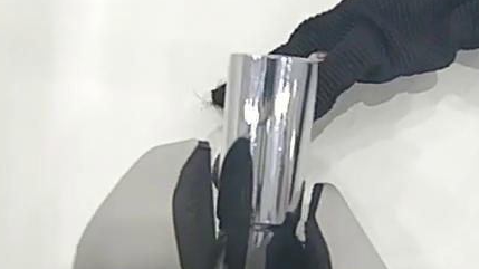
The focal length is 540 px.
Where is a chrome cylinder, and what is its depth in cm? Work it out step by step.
Location: (269, 90)
Opposite edges: (220, 169), (301, 177)
Span in the image = sqrt((301 - 220)**2 + (177 - 169)**2) = 81 px
Physical span ~ 1.8 cm
Depth = focal length * physical span / span in the image = 540 * 1.8 / 81 = 12.0 cm
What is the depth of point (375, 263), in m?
0.105
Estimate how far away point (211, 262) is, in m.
0.112
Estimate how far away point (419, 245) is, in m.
0.139
